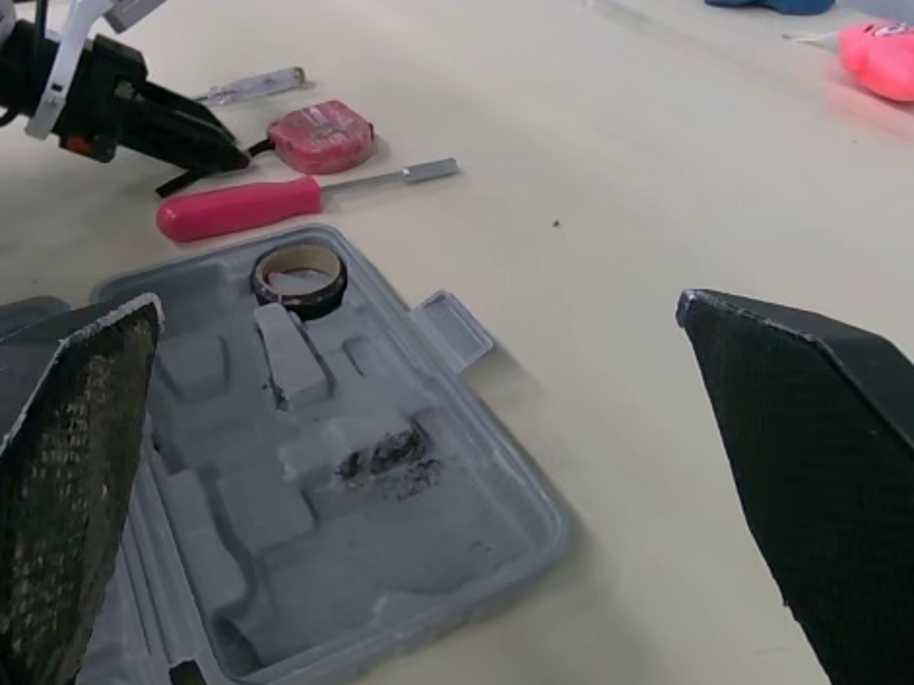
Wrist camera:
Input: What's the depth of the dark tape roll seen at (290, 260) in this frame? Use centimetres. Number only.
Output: 36.2
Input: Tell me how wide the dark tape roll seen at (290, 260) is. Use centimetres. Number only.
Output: 4.2
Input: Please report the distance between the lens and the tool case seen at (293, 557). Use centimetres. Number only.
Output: 23.6
